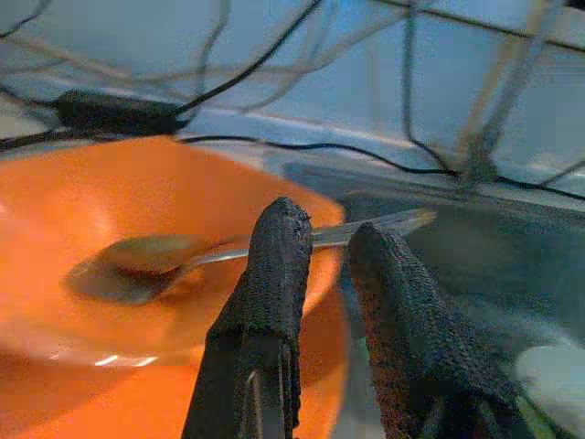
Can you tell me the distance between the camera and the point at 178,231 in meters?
0.247

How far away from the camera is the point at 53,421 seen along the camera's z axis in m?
0.153

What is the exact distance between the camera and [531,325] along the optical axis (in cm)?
55.8

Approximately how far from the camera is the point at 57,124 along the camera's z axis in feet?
1.381

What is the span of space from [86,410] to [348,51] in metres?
0.445

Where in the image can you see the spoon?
[328, 237]

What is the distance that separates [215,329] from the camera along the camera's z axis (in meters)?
0.066

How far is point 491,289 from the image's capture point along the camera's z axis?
567 millimetres

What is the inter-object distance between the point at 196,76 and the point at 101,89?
0.120 meters

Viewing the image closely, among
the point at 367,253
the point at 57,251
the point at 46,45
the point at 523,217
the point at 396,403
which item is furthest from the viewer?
the point at 523,217

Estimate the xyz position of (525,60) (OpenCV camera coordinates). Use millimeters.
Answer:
(282, -196, 446)

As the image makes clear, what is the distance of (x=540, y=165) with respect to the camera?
0.583m

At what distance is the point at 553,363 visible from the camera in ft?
1.588

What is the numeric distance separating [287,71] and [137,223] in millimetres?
309

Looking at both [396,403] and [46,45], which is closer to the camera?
[396,403]

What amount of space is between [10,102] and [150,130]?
0.537ft

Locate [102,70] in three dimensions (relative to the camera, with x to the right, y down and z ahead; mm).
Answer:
(-235, -184, 449)

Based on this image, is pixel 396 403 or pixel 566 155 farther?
pixel 566 155
